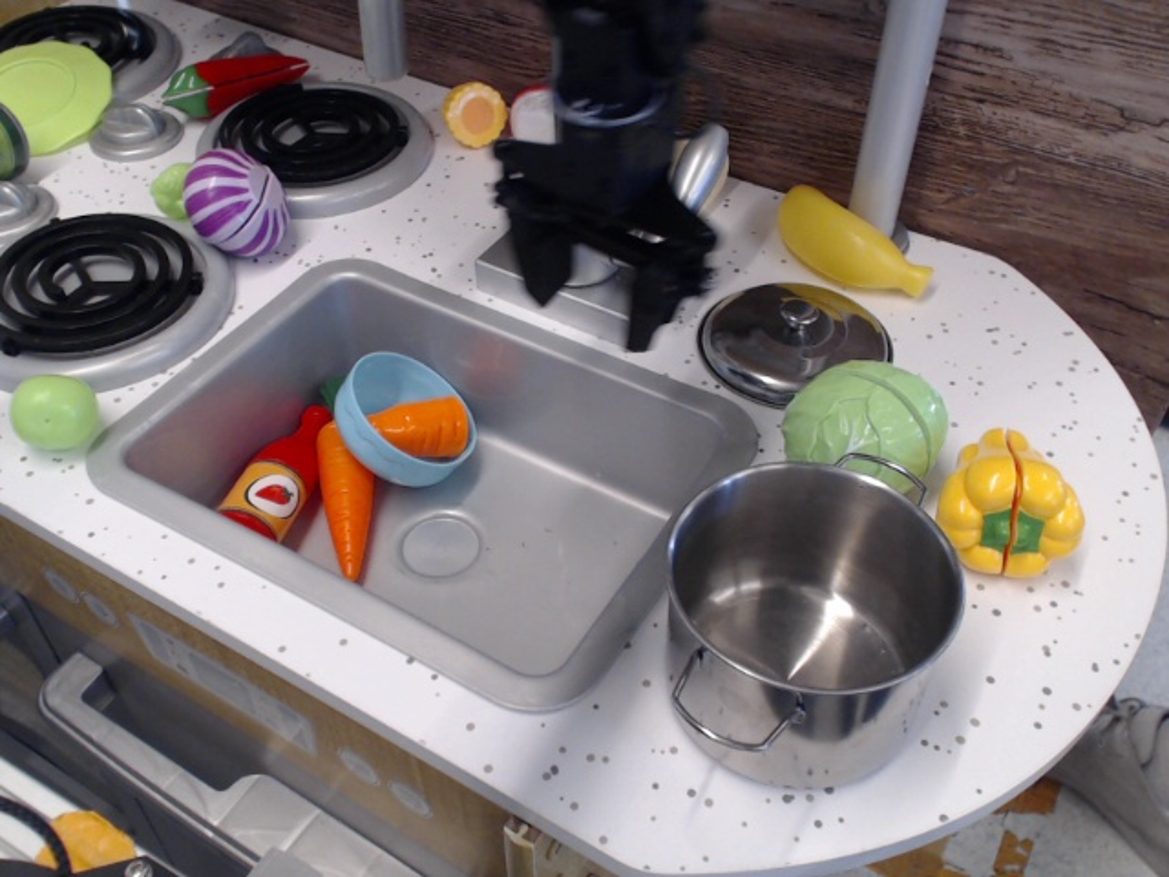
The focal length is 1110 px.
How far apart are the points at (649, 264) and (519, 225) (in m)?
0.059
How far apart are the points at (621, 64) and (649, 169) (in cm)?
5.9
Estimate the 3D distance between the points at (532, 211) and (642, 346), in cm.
7.1
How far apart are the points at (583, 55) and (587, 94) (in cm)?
1.5
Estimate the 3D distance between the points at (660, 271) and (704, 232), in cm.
2.2
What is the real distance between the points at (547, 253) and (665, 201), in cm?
6.5
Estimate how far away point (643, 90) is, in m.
0.386
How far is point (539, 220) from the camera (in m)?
0.448
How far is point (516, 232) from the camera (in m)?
0.453
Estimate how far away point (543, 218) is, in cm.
45.0
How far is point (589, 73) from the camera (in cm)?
37.8
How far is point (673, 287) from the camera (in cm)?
43.5
